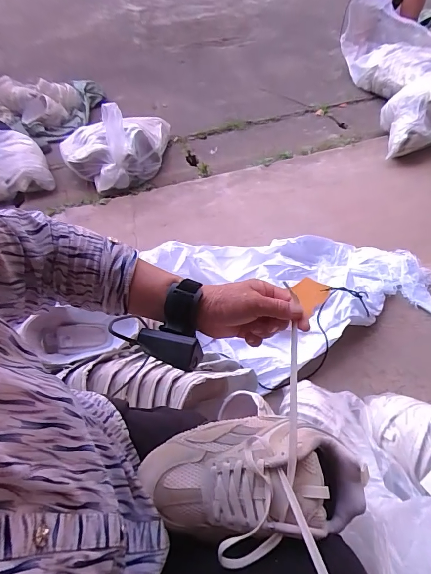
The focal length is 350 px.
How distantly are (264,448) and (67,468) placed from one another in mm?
194

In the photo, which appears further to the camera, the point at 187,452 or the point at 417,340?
the point at 417,340

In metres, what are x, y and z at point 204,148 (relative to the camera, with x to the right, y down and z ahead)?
(-0.057, -0.706, 1.758)

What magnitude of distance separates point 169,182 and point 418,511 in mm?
1376

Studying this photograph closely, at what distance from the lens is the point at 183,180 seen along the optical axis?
4.881ft

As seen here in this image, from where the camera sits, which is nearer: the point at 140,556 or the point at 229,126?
the point at 140,556

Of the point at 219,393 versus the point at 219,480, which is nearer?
the point at 219,480

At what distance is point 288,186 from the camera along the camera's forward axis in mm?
1433

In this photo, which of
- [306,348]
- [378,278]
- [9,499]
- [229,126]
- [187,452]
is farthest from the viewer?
[229,126]

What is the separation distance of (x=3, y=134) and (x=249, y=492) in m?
1.828

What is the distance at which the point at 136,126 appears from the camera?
137.0cm

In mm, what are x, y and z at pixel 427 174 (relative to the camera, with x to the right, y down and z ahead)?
(884, -468, 1437)

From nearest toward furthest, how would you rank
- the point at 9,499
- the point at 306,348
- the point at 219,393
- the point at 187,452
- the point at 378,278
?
the point at 9,499 → the point at 187,452 → the point at 219,393 → the point at 306,348 → the point at 378,278

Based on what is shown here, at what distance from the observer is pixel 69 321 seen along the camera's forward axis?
79.7 cm

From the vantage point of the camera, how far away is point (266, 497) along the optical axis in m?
0.341

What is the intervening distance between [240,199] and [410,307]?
73.3 centimetres

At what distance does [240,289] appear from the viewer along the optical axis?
1.258 ft

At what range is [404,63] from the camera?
1.858m

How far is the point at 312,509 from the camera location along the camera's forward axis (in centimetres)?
33.2

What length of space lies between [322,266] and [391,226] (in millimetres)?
426

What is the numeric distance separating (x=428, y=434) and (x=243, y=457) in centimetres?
43.5

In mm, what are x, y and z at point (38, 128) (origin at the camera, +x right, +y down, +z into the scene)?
(-945, -847, 1840)

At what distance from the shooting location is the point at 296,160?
1556mm
